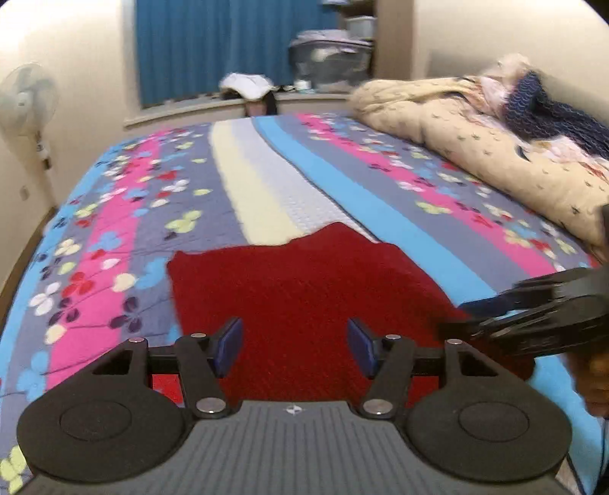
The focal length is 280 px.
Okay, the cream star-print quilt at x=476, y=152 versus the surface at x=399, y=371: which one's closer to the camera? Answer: The surface at x=399, y=371
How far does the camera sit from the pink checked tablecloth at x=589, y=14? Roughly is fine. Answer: I can't answer that: there isn't a pink checked tablecloth in the photo.
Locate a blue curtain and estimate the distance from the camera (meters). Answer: x=213, y=46, 1.87 meters
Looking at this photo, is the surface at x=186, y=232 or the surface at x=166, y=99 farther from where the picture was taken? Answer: The surface at x=166, y=99
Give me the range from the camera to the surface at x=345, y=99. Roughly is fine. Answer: Approx. 1.95 meters
